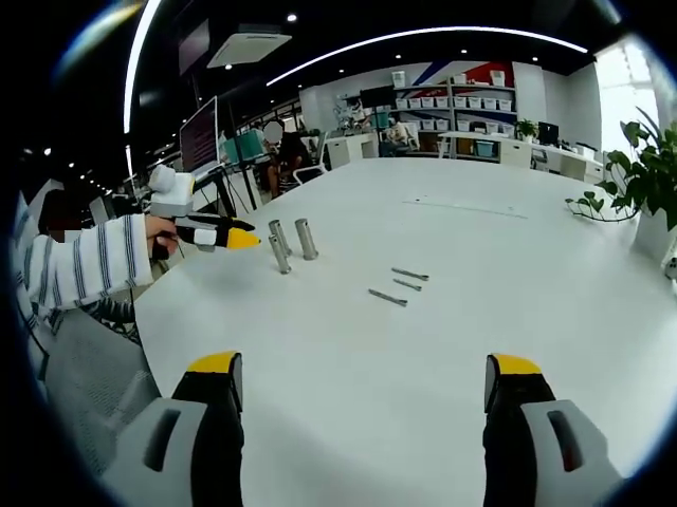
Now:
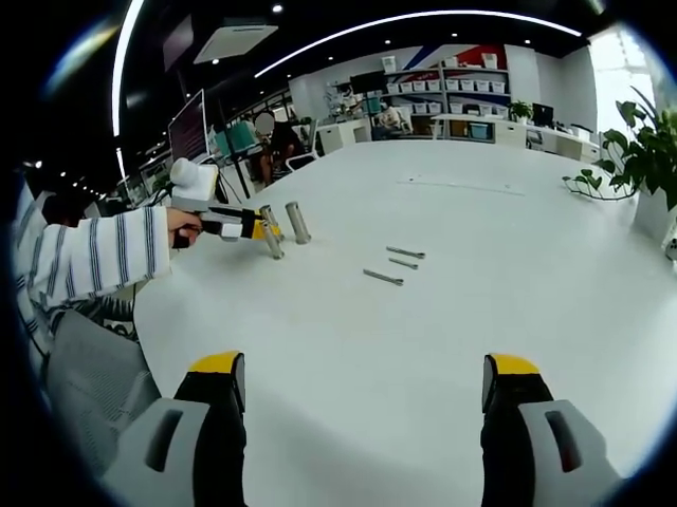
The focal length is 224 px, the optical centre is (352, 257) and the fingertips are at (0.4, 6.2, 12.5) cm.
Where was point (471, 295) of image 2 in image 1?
[472, 315]
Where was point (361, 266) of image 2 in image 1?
[366, 285]
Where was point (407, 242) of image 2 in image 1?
[411, 262]
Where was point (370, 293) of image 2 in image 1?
[374, 312]
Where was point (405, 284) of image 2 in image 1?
[409, 305]
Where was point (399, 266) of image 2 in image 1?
[403, 287]
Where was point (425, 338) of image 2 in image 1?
[427, 356]
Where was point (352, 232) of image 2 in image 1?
[359, 251]
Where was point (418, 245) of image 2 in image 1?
[422, 266]
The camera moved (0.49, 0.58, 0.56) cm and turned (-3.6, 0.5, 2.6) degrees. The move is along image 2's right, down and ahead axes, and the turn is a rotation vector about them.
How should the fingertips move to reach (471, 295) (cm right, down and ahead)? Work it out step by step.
Match in image 1: (472, 315)
Lens distortion: too large to triangulate
Depth ≈ 20.0 cm
Right of the camera ≈ 11.8 cm
Down from the camera ≈ 3.7 cm
Offset = (right, down, depth) - fingertips = (11.8, 3.7, 20.0) - (0.4, 6.2, 12.5) = (11.4, -2.5, 7.5) cm
Would closing now pinch that exact spot? no
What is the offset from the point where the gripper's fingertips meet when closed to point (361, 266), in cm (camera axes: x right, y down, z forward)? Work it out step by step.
Match in image 1: (366, 285)
Lens distortion: small
Without the rotation = (366, 285) rotated by (3.6, -0.5, -2.6) degrees = (365, 270)
Disparity in x = 365 - 361 = 4 px, too small to triangulate
Depth ≈ 27.0 cm
Right of the camera = (x - centre x) · depth / focal length = (361 - 352) · 27.0 / 224 = 1.1 cm
Down from the camera = (y - centre y) · depth / focal length = (266 - 257) · 27.0 / 224 = 1.1 cm
Offset = (right, down, depth) - fingertips = (1.1, 1.1, 27.0) - (0.4, 6.2, 12.5) = (0.7, -5.1, 14.5) cm
Would closing now pinch that exact spot? no
